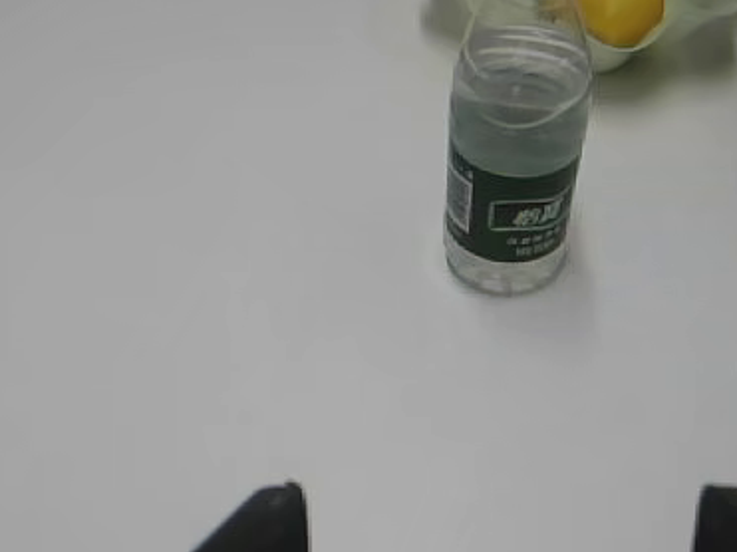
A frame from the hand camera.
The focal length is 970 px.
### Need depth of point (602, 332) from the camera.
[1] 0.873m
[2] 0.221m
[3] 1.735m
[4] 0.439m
[4]

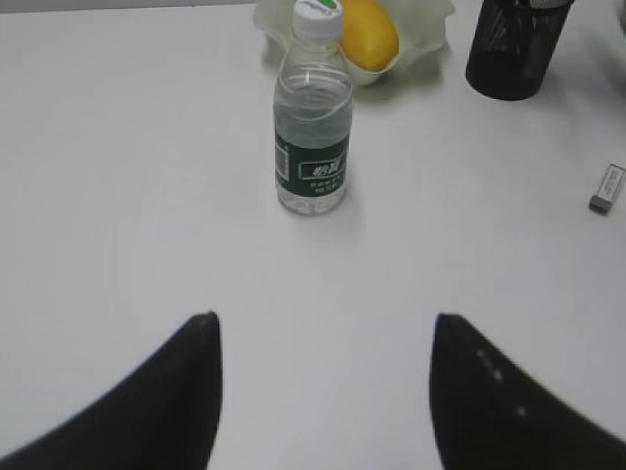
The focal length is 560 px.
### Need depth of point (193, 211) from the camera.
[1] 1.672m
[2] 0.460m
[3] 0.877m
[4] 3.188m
[2]

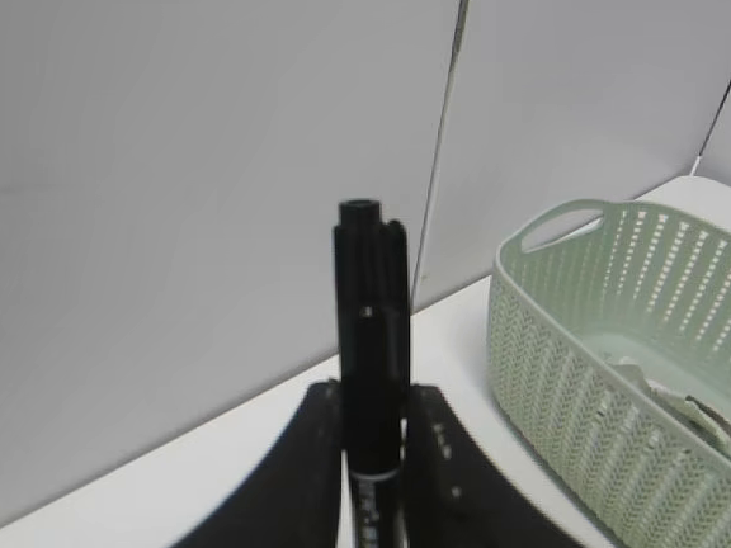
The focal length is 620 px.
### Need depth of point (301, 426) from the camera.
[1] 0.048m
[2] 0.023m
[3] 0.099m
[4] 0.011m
[3]

